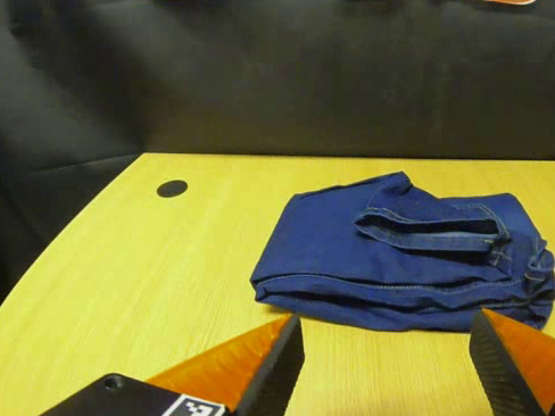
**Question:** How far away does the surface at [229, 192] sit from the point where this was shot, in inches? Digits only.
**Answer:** 23.1

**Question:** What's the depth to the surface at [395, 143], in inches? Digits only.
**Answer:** 23.9

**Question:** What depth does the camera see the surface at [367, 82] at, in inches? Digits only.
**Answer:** 21.1

